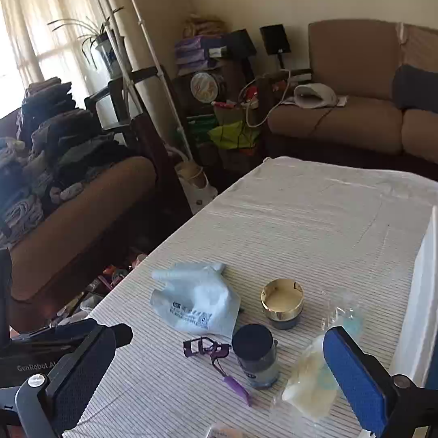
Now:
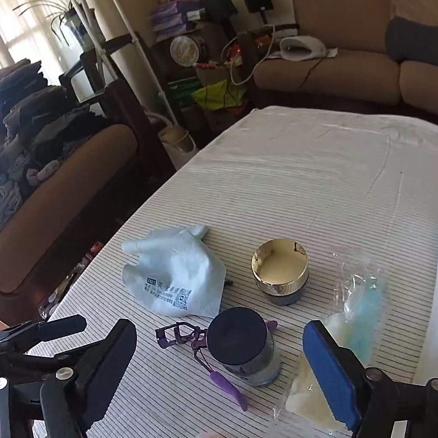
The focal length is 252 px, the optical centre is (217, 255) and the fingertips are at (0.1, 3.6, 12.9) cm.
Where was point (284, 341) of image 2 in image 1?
[281, 356]
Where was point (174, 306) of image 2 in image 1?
[196, 325]
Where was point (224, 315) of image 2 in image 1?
[243, 329]
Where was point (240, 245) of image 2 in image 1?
[251, 281]
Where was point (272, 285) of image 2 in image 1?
[275, 313]
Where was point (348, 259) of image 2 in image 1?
[333, 297]
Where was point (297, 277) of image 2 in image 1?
[295, 308]
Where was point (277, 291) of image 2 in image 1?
[279, 318]
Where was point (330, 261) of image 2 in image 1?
[320, 297]
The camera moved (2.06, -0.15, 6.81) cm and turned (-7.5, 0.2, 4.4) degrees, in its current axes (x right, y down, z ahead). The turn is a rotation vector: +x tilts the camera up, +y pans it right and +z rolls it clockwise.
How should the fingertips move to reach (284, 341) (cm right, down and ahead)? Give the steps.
Match in image 1: (281, 356)
Lens distortion: too large to triangulate
Estimated depth: about 19.6 cm
Right of the camera: about 5.6 cm
Down from the camera: about 7.2 cm
Offset = (right, down, depth) - fingertips = (5.6, 7.2, 19.6) - (0.1, 3.6, 12.9) = (5.5, 3.6, 6.7) cm
Between the fingers? no
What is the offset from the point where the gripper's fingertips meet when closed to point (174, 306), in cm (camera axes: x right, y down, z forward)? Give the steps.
Match in image 1: (196, 325)
Lens distortion: small
Without the rotation = (196, 325) rotated by (7.5, -0.2, -4.4) degrees = (200, 292)
Shift in x = 200 - 174 = 26 px
Pixels from centre = 200 - 217 = -17 px
Depth = (focal length * move right - pixels from centre * move ahead) / shift = (252 * 2.06 - (-17) * 6.81) / 26 = (519.12 - (-115.77)) / 26 = 634.89 / 26 = 24.4 cm
Right of the camera = (x - centre x) * depth / focal length = (174 - 217) * 24.4 / 252 = -4.2 cm
Down from the camera = (y - centre y) * depth / focal length = (306 - 255) * 24.4 / 252 = 4.9 cm
Offset = (right, down, depth) - fingertips = (-4.2, 4.9, 24.4) - (0.1, 3.6, 12.9) = (-4.3, 1.3, 11.5) cm
Between the fingers? no
